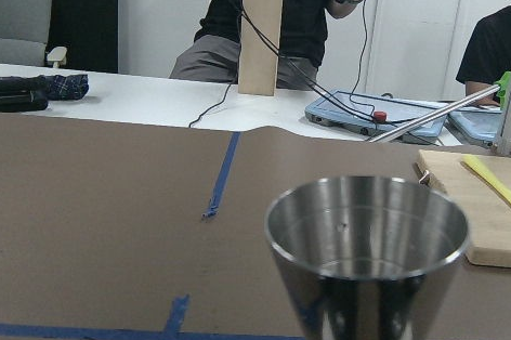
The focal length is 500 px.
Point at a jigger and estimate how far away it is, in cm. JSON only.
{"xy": [367, 248], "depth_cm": 20.3}
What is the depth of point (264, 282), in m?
0.380
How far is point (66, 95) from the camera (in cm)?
106.8
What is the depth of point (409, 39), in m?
2.619
